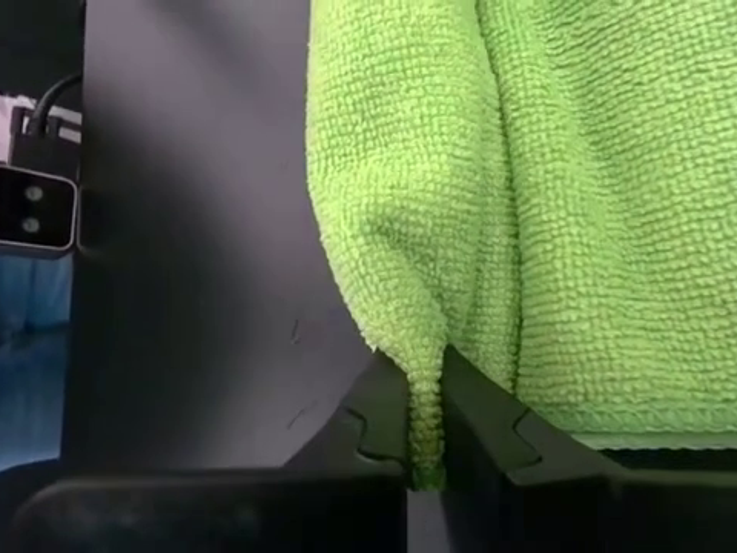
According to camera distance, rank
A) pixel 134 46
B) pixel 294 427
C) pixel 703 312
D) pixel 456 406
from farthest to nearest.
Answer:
1. pixel 134 46
2. pixel 294 427
3. pixel 703 312
4. pixel 456 406

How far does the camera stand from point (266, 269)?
0.604 ft

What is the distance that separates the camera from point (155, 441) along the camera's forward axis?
0.732 ft

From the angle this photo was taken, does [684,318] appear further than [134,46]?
No

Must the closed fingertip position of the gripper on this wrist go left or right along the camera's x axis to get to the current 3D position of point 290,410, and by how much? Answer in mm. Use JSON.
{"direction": "left", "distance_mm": 38}

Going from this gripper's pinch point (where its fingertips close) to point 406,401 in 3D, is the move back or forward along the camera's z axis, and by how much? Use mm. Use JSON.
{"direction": "back", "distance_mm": 31}

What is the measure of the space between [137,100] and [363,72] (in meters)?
0.212

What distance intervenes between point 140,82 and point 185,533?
287 millimetres

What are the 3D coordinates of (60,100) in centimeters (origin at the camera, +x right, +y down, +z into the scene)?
(-19.3, -11.0, 31.4)

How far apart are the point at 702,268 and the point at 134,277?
0.788ft

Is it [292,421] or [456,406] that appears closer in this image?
[456,406]

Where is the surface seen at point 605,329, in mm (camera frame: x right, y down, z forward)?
(50, 11, 103)

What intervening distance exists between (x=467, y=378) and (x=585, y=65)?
0.083 metres

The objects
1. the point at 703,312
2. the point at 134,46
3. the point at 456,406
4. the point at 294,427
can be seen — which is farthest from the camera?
the point at 134,46

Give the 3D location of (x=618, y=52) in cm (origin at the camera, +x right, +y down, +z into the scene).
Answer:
(5.8, -5.1, 11.3)

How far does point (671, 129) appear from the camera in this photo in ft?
0.345

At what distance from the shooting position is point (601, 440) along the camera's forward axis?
0.103 m

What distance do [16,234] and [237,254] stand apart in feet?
0.544

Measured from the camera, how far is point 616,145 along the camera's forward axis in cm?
11.2

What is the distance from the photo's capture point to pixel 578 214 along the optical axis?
0.358ft

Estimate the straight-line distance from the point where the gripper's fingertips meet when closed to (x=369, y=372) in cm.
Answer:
2.4

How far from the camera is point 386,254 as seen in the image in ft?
0.326

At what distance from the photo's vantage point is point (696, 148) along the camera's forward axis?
10.2cm

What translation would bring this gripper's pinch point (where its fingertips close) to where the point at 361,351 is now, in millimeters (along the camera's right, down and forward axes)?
(-14, 3, 40)

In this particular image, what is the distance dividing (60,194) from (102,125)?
0.155ft

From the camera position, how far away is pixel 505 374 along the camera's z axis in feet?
0.367
